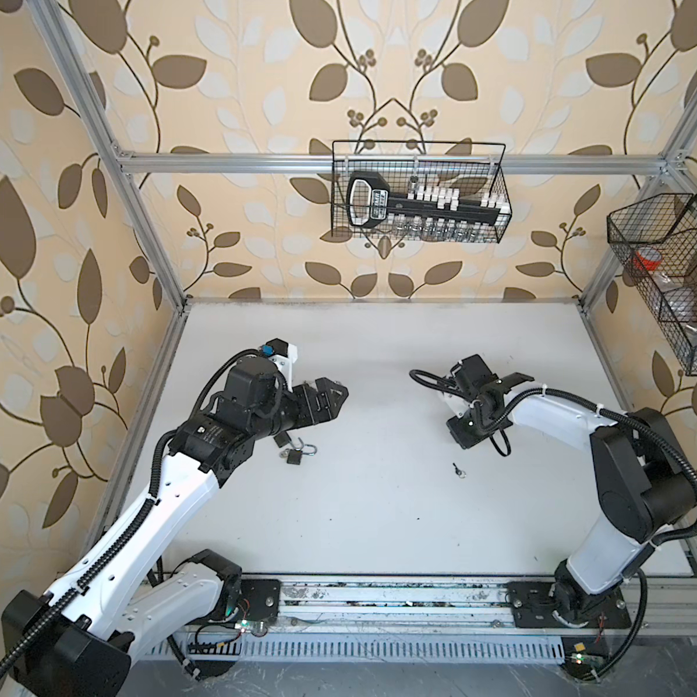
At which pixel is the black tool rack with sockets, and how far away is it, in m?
(430, 212), 0.845 m
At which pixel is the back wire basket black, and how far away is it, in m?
(382, 191), 0.840 m
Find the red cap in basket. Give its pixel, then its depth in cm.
(645, 255), 89.1 cm
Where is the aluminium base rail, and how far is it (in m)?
(358, 605), 0.761 m
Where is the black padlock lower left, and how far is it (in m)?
(294, 457), 0.925 m
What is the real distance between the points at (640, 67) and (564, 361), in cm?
63.2
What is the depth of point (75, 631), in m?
0.380
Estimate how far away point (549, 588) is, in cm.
76.2
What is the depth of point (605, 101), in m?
0.850
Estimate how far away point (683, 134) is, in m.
0.870
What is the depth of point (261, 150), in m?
0.934
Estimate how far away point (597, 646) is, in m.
0.717
